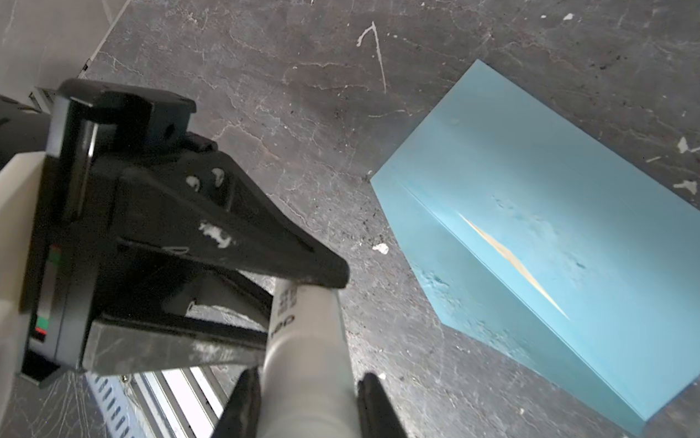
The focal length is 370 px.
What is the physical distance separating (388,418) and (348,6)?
1.163 ft

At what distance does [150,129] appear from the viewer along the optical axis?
121mm

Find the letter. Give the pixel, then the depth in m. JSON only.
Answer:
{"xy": [511, 262], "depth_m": 0.282}

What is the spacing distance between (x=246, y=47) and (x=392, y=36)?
0.164 m

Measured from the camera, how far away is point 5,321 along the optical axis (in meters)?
0.065

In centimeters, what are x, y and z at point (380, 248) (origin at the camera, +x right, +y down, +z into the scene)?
(2.3, 2.1, 31.6)

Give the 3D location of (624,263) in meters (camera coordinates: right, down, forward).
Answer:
(0.173, 0.024, 0.261)

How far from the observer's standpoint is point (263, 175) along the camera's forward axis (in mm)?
360

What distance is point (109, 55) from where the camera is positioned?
469mm

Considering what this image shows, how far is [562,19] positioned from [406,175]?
16.0 centimetres

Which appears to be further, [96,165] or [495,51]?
[495,51]

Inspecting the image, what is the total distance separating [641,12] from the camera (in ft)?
0.880

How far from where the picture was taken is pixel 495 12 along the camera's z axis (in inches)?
11.83

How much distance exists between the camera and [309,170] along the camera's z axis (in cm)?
34.4

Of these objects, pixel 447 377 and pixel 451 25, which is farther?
pixel 451 25

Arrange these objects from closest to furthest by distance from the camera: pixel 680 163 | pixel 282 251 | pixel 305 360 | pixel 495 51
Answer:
pixel 305 360
pixel 282 251
pixel 680 163
pixel 495 51

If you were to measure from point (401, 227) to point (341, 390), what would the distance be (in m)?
0.223

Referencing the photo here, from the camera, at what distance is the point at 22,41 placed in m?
0.476

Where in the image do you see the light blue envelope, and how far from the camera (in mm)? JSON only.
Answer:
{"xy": [610, 218], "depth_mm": 264}
